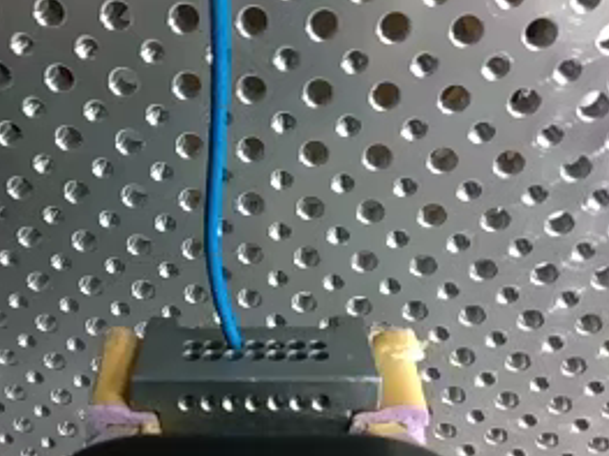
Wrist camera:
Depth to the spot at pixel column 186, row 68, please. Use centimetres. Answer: I'd say 21 centimetres.
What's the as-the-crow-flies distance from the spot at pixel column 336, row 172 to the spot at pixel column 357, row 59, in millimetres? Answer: It's about 36 millimetres.
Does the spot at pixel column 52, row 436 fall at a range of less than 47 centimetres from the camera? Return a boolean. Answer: True
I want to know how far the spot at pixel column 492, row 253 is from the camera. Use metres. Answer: Estimated at 0.24 metres.
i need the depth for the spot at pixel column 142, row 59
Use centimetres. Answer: That's 21 centimetres.
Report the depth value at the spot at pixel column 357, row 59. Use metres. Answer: Roughly 0.21 metres.
